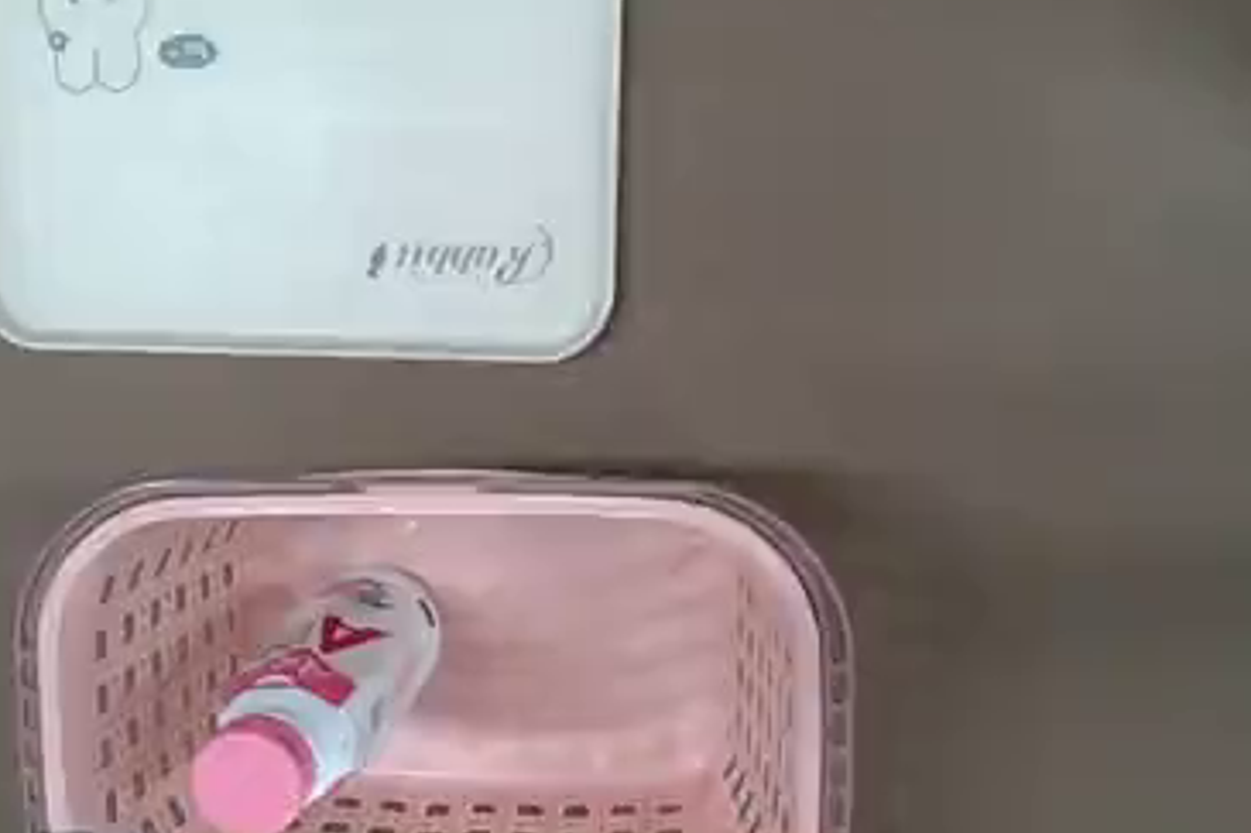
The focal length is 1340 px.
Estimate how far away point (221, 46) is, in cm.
62.1
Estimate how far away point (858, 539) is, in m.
0.627
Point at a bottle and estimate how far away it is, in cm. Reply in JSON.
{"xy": [303, 718], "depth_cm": 47.3}
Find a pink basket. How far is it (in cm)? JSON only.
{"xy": [601, 824], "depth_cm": 61.2}
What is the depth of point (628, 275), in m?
0.620
